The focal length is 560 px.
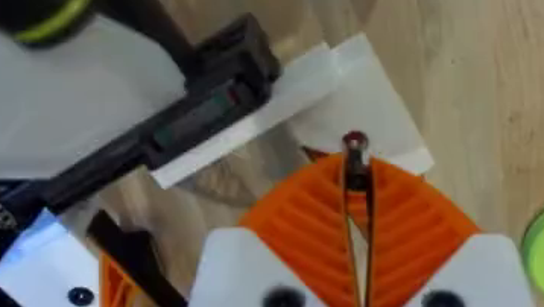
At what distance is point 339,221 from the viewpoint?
169 mm

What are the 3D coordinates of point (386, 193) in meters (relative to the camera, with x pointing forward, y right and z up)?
(0.173, 0.036, -0.013)

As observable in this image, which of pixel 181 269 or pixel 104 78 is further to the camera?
pixel 181 269

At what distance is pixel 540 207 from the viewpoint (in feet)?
1.322

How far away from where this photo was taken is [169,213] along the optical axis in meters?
0.432

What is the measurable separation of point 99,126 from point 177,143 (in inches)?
0.96

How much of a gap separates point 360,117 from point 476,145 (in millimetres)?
219

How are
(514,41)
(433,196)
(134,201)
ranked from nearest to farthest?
(433,196), (514,41), (134,201)

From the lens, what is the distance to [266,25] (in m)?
0.365

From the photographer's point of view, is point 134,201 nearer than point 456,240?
No

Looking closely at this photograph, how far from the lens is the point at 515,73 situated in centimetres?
36.3

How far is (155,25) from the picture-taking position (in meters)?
0.185

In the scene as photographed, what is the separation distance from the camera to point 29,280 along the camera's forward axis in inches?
9.20

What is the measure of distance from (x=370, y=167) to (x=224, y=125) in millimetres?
51

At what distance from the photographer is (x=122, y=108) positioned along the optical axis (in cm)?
18.1

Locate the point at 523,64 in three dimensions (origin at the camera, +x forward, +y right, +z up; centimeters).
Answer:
(36.0, 17.1, 6.1)

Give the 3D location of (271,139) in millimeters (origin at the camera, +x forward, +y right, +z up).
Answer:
(399, 0, 10)

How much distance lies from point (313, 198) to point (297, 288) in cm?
3.9

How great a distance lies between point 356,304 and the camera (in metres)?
0.145

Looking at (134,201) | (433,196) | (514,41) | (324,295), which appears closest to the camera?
(324,295)

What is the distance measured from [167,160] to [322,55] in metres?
0.064

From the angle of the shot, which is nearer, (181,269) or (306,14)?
(306,14)
